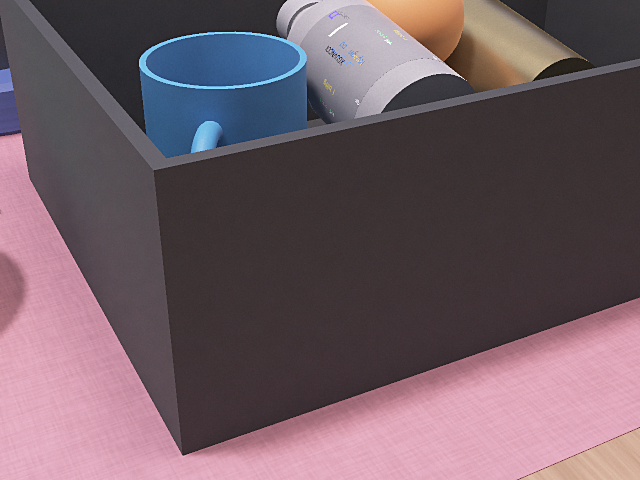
Pixel (449, 249) is at a depth of 0.366 m.
When pixel (544, 74) and pixel (214, 437) are compared by camera distance, the farther is pixel (544, 74).
Pixel (208, 443) appears at a camera distance of 0.353 m.
The camera is separated from pixel (243, 293) by 0.328 m.
From the viewpoint of this photo, pixel (321, 312) is 0.349 m away.
